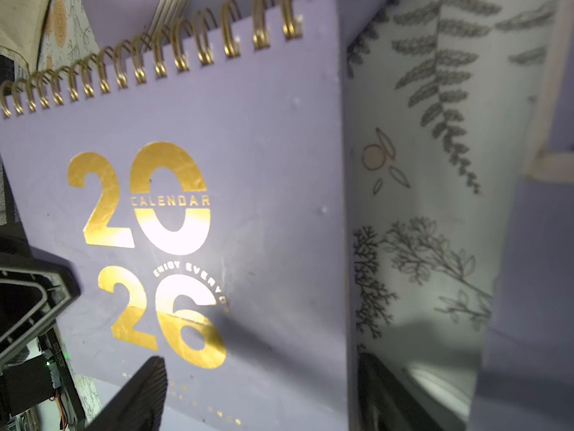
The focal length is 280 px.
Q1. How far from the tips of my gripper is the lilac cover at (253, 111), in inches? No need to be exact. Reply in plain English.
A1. Straight-line range from the fingertips to the lilac cover at (253, 111): 3 inches.

